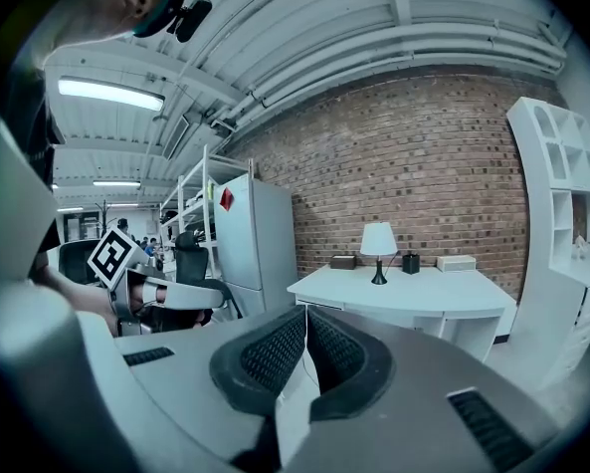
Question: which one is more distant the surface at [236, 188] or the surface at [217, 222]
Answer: surface at [217, 222]

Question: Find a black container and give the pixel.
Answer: [410, 264]

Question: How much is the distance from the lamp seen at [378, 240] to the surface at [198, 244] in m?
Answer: 1.475

